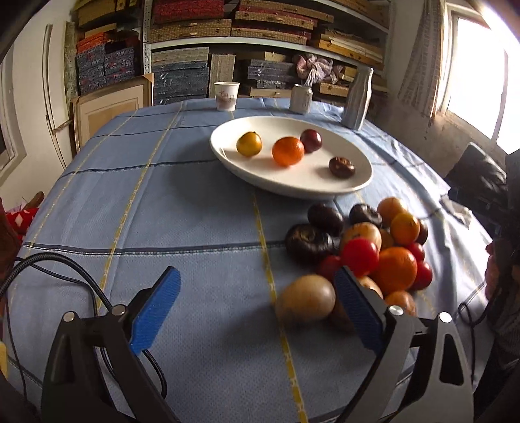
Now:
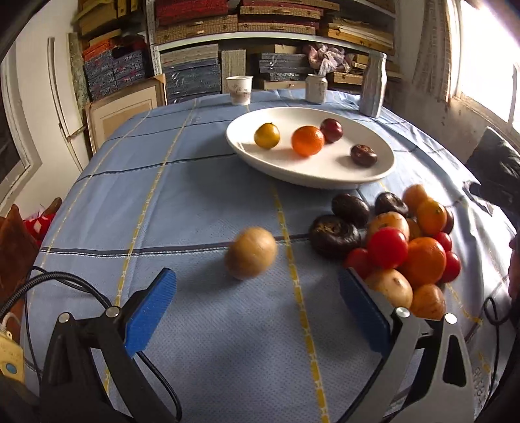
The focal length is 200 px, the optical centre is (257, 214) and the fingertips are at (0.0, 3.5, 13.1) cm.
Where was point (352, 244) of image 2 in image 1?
[326, 252]
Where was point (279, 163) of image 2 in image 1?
[258, 172]
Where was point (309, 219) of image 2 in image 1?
[286, 227]
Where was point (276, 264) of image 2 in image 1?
[253, 269]
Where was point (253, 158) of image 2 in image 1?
[234, 166]
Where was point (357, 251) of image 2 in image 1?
[330, 258]
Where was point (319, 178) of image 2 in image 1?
[297, 187]
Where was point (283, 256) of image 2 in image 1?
[259, 261]
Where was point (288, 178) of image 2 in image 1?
[266, 187]
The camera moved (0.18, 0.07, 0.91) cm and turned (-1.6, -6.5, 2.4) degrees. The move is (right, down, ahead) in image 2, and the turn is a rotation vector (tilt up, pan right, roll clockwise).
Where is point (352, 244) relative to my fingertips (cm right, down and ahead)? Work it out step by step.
Match in image 1: (326, 252)
Lens distortion: small
With the camera's turn undone = (326, 252) rotated by (1.6, 6.5, -2.4) degrees = (354, 244)
Shift in x = 354 - 352 = 2 px, too small to triangulate
Estimated depth ~ 15.4 cm
Right of the camera ~ 8.1 cm
Down from the camera ~ 2.6 cm
Offset = (right, down, depth) - fingertips = (8.1, 2.6, 15.4) - (0.0, 3.5, 13.1) = (8.1, -0.9, 2.3) cm
Between the fingers? no
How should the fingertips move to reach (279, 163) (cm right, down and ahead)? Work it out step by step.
Match in image 1: (258, 172)
Lens distortion: small
With the camera's turn undone = (258, 172) rotated by (1.6, 6.5, -2.4) degrees = (279, 165)
Shift in y = 165 - 163 = 2 px, too small to triangulate
Estimated depth ~ 25.7 cm
Right of the camera ~ 2.9 cm
Down from the camera ~ -6.7 cm
Offset = (right, down, depth) - fingertips = (2.9, -6.7, 25.7) - (0.0, 3.5, 13.1) = (2.9, -10.2, 12.6) cm
Between the fingers? no
